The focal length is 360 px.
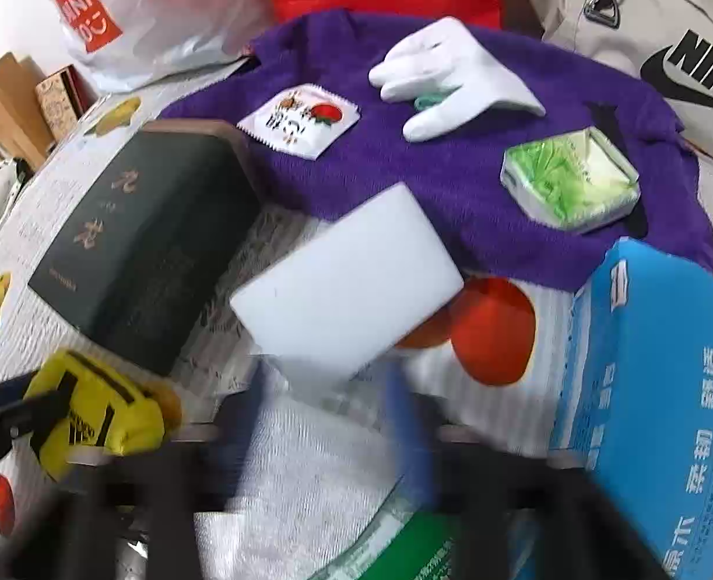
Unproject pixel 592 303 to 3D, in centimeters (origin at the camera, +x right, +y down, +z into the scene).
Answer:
(9.9, 0.7, 12.6)

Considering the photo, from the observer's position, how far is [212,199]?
154mm

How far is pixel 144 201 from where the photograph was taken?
0.134m

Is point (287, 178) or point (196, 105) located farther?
point (196, 105)

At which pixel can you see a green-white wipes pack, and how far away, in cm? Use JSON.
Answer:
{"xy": [389, 572], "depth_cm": 10.8}

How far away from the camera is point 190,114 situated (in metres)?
0.205

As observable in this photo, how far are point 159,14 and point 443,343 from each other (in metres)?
0.362

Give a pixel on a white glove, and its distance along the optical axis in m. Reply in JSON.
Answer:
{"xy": [448, 74], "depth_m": 0.196}

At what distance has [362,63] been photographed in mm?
260

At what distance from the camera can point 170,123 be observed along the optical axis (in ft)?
0.527

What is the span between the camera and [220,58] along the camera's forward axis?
0.959 feet

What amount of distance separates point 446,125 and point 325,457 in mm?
190

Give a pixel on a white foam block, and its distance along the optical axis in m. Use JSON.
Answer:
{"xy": [350, 279], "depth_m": 0.128}

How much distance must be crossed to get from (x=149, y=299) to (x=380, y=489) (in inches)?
4.90

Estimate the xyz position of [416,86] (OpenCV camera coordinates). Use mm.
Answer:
(42, -133, 207)

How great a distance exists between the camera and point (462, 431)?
8.5cm

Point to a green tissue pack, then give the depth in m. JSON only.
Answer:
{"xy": [571, 181], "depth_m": 0.155}

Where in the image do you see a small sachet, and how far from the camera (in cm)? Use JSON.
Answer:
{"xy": [299, 119], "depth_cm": 21.7}

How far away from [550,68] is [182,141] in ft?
0.913

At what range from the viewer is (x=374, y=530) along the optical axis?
0.119 m

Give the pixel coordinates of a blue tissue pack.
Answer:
[664, 413]

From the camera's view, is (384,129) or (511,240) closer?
(511,240)

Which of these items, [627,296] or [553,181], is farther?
[553,181]
